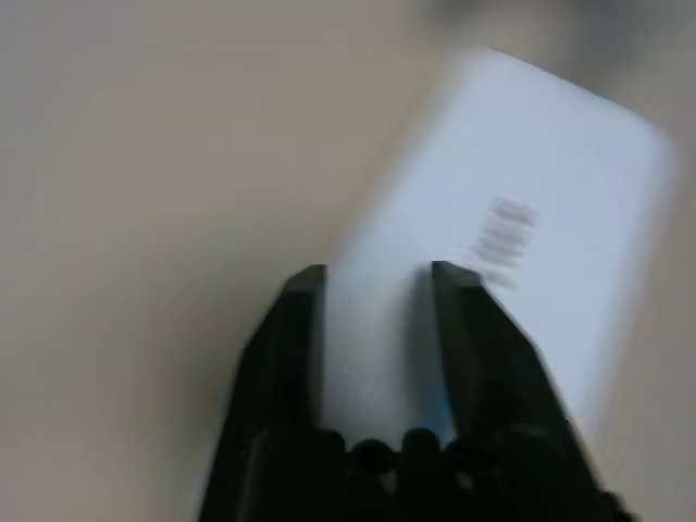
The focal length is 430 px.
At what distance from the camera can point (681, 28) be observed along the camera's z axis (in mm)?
231

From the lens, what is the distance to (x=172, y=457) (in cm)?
13.0

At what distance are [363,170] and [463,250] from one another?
51 mm

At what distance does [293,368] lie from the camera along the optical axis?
81mm

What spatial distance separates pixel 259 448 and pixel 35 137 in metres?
0.170

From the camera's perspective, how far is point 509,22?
21.7cm

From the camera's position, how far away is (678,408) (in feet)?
0.503

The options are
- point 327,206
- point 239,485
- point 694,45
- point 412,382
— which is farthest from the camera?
point 694,45

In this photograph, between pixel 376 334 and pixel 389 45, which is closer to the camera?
pixel 376 334

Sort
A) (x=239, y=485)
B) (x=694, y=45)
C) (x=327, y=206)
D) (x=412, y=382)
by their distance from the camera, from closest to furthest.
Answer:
1. (x=239, y=485)
2. (x=412, y=382)
3. (x=327, y=206)
4. (x=694, y=45)

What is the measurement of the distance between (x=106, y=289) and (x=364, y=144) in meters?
0.113

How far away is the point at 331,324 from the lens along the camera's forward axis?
0.134 metres

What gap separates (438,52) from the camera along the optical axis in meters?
0.204

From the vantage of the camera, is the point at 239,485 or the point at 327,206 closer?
the point at 239,485

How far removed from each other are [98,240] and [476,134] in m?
0.157

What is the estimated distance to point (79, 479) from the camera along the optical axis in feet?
0.412

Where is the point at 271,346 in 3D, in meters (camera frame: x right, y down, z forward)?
(-0.015, 0.017, 0.086)

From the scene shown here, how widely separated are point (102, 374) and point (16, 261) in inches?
2.09

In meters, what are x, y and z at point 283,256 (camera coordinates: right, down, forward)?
(-0.024, -0.003, 0.158)

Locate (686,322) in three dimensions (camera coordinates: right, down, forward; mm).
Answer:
(134, 23, 168)

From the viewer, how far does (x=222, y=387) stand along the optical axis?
0.138m

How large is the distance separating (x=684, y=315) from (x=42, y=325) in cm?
23.6

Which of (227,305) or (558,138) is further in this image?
(558,138)
